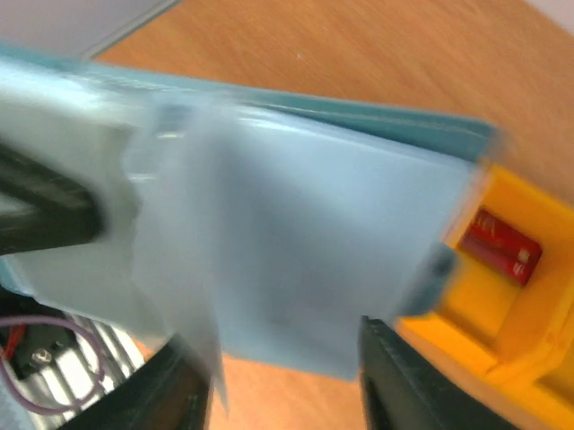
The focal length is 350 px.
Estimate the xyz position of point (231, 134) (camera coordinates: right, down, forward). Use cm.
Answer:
(-1.1, -1.7, 7.6)

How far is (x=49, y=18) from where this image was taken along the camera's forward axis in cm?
50.0

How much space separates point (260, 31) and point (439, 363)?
1.615 ft

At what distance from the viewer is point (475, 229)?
39.8 centimetres

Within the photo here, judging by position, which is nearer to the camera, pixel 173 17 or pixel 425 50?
pixel 425 50

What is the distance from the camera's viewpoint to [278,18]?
0.519 meters

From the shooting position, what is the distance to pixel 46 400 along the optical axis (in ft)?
1.254

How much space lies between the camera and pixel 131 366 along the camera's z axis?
1.289ft

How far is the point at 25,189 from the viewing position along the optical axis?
8.3 centimetres

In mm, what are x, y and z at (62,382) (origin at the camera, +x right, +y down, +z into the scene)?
(-247, 190, 388)

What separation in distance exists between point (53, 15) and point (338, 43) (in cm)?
41.1

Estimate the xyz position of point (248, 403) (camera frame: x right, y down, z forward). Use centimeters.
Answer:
(-3.8, 20.4, 37.4)

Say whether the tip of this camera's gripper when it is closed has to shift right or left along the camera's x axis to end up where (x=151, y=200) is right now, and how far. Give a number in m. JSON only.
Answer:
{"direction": "left", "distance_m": 0.031}

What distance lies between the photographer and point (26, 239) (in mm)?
93

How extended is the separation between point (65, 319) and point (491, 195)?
496mm

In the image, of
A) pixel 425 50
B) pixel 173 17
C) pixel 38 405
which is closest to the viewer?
pixel 38 405

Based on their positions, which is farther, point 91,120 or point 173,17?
point 173,17

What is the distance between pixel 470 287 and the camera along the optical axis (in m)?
0.392

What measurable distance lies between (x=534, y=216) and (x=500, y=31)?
11.44 inches

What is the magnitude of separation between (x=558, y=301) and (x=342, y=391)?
0.733 feet

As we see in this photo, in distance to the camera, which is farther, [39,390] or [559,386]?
[39,390]

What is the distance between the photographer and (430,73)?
1.566 feet

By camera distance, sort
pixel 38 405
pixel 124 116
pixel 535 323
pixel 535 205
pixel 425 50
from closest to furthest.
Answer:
pixel 124 116, pixel 535 323, pixel 535 205, pixel 38 405, pixel 425 50

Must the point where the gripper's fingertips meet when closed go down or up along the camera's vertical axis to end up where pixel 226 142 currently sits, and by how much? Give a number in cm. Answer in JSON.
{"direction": "up", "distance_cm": 4.9}

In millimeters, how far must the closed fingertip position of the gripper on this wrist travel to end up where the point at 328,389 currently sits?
321

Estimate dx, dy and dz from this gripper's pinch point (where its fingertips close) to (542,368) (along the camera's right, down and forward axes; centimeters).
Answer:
(22.3, 10.2, 20.8)
